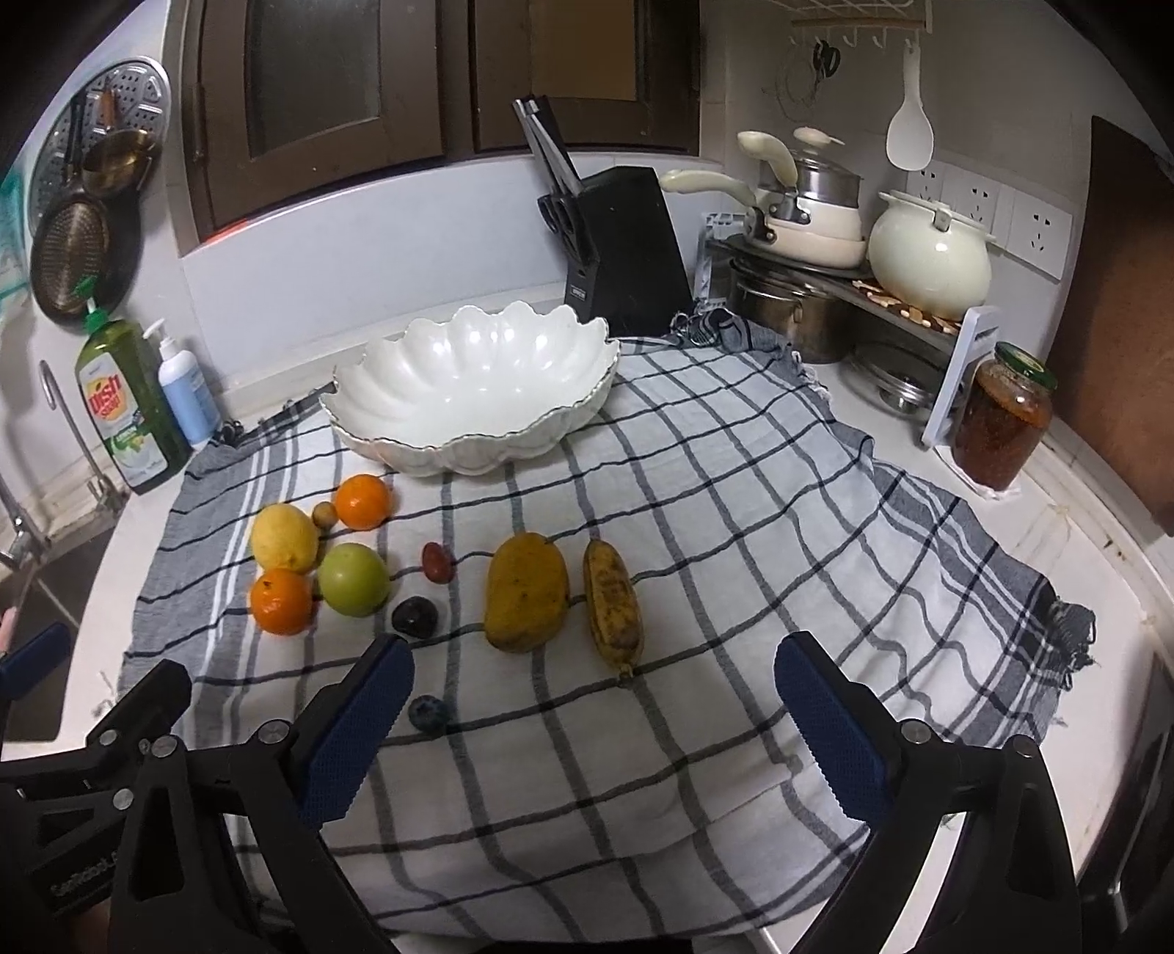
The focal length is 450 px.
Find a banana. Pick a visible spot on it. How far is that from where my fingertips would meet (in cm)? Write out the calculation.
Where the fingertips would meet: at (597, 629), depth ~ 12.9 cm
Banana: at (613, 610), depth ~ 24.9 cm
Ahead = object depth - fingertip depth = 24.9 - 12.9 = 12.0 cm
Right of the fingertips ~ 1.0 cm
Down from the fingertips ~ 2.3 cm
Distance = sqrt(ahead**2 + right**2 + down**2) = sqrt(12.0**2 + 1.0**2 + 2.3**2) = 12.3 cm
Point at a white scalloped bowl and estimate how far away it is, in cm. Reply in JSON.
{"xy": [475, 392], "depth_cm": 47.1}
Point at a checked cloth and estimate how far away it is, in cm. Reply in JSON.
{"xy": [577, 806], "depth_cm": 18.9}
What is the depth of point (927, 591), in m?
0.26
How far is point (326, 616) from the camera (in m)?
0.27
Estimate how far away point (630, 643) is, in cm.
23.5
